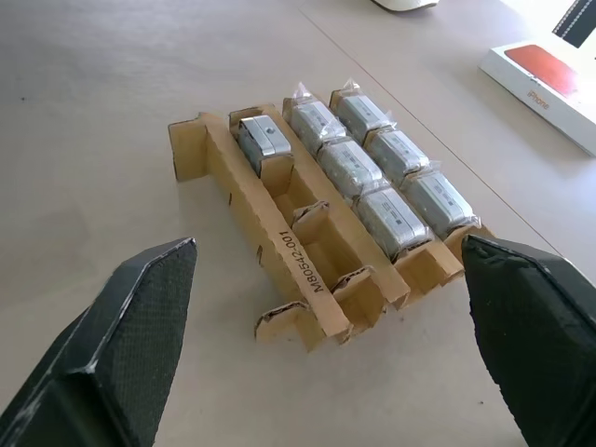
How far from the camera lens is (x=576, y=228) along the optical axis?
13.01 inches

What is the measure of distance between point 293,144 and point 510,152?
25.3cm

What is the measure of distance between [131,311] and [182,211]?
8.41 inches

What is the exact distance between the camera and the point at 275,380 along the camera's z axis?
0.686 ft

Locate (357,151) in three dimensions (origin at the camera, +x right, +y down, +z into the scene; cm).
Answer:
(4.4, -4.9, 26.4)

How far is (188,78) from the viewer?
1.203 feet

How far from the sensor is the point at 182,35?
0.412 m

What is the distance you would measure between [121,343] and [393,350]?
20.4cm

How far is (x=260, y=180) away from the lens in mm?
250

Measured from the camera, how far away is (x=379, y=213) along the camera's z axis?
0.234 m

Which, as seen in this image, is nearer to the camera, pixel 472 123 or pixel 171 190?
pixel 171 190

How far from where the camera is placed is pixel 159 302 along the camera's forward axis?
7.7cm

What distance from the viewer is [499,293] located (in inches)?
3.12

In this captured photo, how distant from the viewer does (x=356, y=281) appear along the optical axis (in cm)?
21.5

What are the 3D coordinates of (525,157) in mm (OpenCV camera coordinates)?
(240, -65, 384)

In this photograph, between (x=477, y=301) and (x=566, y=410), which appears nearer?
(x=566, y=410)

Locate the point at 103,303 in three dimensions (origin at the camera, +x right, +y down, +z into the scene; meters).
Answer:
(-0.034, 0.015, 0.066)

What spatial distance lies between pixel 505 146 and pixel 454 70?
14.1cm

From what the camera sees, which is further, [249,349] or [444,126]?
[444,126]

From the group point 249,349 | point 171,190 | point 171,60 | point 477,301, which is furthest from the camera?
point 171,60

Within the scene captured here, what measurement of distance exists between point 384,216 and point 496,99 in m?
0.318

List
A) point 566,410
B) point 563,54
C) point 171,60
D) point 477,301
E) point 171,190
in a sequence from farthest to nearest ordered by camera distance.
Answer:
point 563,54, point 171,60, point 171,190, point 477,301, point 566,410

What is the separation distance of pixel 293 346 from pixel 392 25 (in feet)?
1.559
